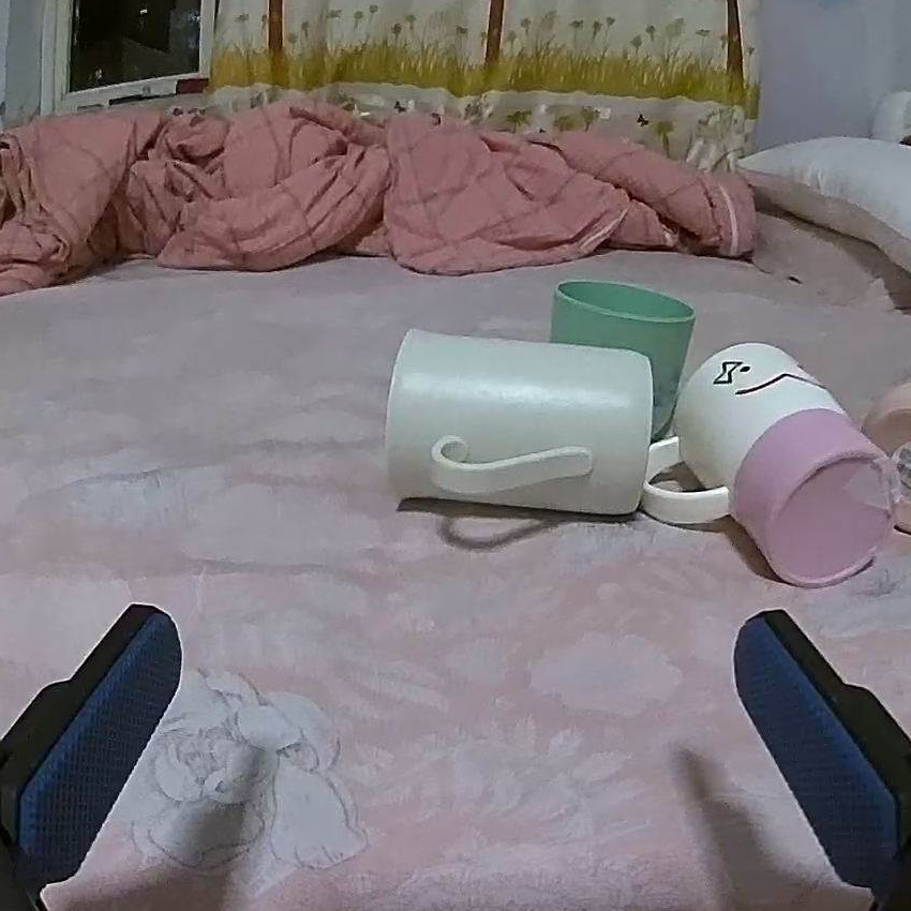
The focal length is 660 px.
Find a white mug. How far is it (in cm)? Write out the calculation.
Position in the image: (518, 423)
Edges: (387, 412), (649, 437)
Size in pixels = sqrt((649 - 387)**2 + (437 - 412)**2) = 263 px
Real size ~ 11.0 cm
Distance = focal length * real size / size in pixels = 660 * 11.0 / 263 = 27.6 cm
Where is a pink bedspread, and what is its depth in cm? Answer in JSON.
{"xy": [273, 187], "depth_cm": 98.1}
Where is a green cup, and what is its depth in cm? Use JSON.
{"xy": [590, 312], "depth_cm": 36.9}
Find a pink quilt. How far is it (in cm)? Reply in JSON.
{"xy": [458, 820], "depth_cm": 13.5}
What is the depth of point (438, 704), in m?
0.175
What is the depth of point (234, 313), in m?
0.687
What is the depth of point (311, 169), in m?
1.015
